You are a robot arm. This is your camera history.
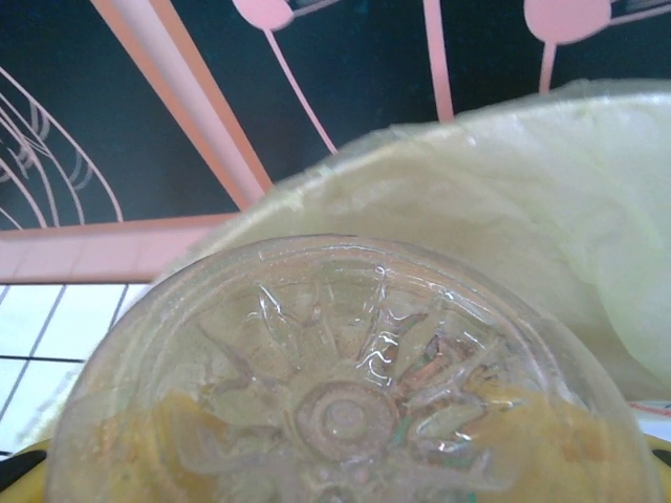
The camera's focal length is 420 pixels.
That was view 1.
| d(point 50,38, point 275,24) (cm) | 13.4 |
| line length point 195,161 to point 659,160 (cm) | 29.1 |
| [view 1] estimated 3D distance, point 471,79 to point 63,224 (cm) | 40.7 |
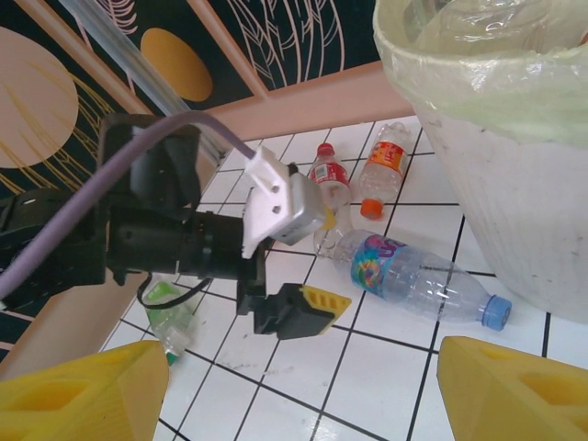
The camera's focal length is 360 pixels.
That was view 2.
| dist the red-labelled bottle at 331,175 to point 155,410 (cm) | 49.8 |
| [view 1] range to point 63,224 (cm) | 41.9 |
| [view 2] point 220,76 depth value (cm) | 76.6 |
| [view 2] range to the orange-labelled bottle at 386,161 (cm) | 53.0 |
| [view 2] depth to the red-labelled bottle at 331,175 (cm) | 56.2 |
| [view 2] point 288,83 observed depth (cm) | 70.6 |
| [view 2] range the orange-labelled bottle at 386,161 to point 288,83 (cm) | 29.2 |
